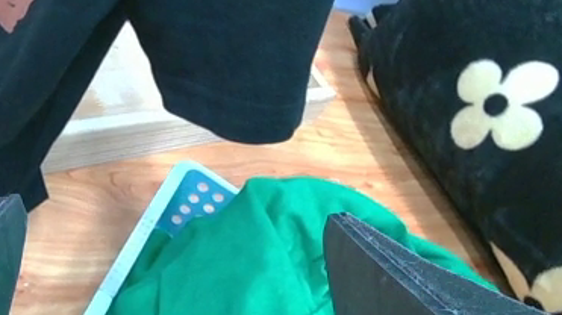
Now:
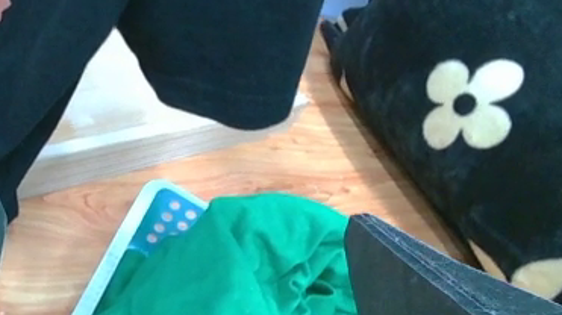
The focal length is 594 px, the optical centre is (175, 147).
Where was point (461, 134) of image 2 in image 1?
[490, 134]
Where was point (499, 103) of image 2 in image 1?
[531, 105]
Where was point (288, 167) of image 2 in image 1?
[312, 159]
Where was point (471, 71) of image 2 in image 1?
[504, 72]
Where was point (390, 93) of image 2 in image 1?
[418, 90]
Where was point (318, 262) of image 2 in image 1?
hidden
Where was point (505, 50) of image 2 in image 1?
[541, 52]
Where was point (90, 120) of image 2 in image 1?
[118, 99]
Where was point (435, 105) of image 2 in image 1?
[465, 104]
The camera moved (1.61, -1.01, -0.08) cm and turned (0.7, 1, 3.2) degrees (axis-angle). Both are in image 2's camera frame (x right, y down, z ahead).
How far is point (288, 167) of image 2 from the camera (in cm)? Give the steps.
In image 1: (312, 159)
Lens distortion: small
Corrected for the turn = (312, 159) rotated by (-0.7, -1, -3.2) degrees = (302, 159)
Shift in x = 302 - 288 = 14 px
Pixels from centre = 302 - 175 = 127 px
Depth = (focal length * move right - pixels from centre * move ahead) / shift = (594 * 1.61 - 127 * (-0.08)) / 14 = (956.34 - (-10.16)) / 14 = 966.5 / 14 = 69.0 cm
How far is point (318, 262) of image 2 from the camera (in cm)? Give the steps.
In image 1: hidden, so can't triangulate
Estimated depth ~ 35.5 cm
